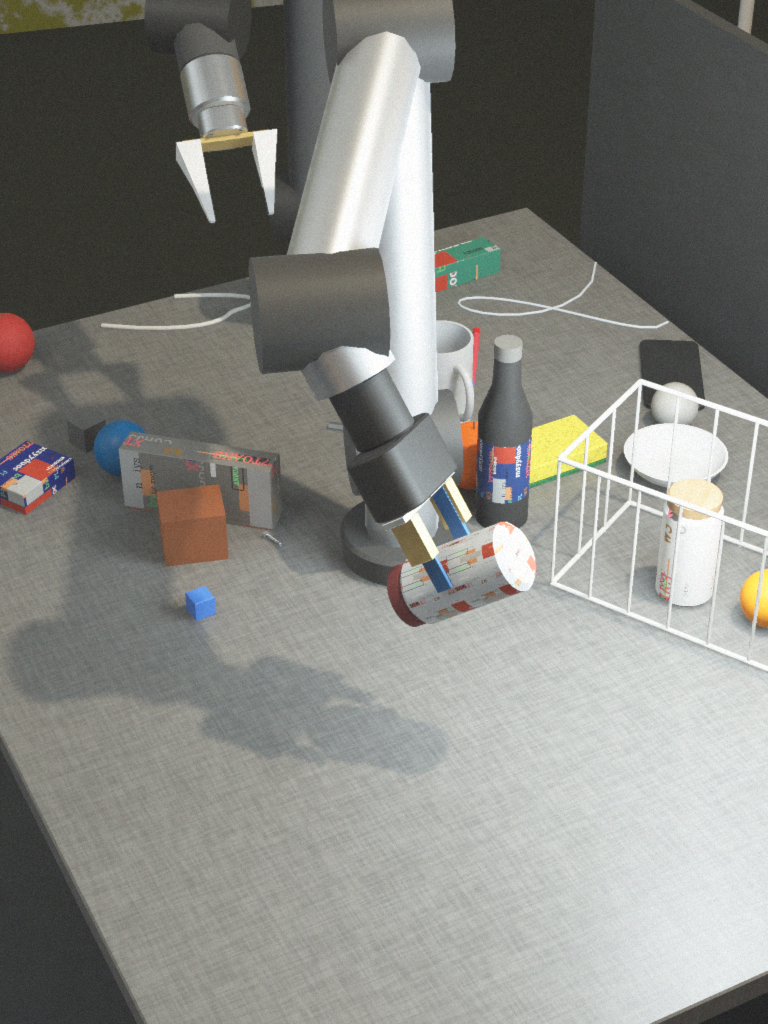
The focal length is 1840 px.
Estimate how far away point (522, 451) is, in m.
2.015
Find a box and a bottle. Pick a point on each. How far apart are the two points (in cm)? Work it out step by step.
Box: at (200, 467), depth ~ 205.0 cm
Bottle: at (504, 441), depth ~ 200.0 cm
Offset in the image plane ~ 33.7 cm
Depth offset = 205.0 - 200.0 = 5.0 cm
Total distance = sqrt(offset in the image plane**2 + depth offset**2) = sqrt(33.7**2 + 5.0**2) = 34.1 cm
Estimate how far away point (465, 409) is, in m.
2.187
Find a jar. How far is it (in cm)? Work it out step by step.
Location: (470, 573)
Opposite edges: (390, 602), (531, 549)
Span in the image = sqrt((531 - 390)**2 + (602 - 549)**2) = 151 px
Physical span ~ 13.9 cm
Distance = focal length * physical span / span in the image = 1840 * 13.9 / 151 = 169.4 cm
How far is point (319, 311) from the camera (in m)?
1.582
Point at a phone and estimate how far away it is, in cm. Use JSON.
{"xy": [670, 366], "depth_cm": 233.8}
